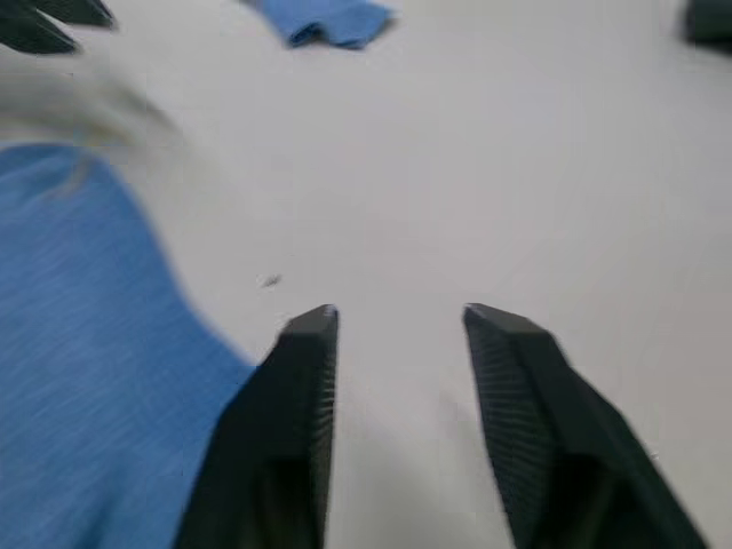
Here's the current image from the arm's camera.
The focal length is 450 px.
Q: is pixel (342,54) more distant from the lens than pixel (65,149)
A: Yes
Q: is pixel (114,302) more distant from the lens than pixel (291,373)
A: Yes
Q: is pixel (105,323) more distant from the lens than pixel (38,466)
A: Yes
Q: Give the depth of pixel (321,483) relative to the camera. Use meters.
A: 0.067 m
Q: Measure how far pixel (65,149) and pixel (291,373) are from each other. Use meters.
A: 0.232 m
